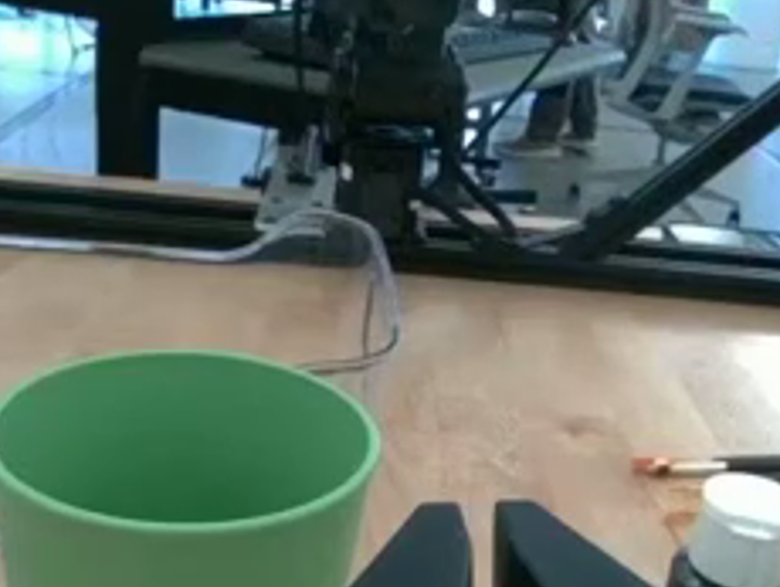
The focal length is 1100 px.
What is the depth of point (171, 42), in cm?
117.0
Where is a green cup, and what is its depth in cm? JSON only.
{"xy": [181, 459], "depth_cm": 27.6}
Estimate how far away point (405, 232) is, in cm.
75.2
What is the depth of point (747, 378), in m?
0.63
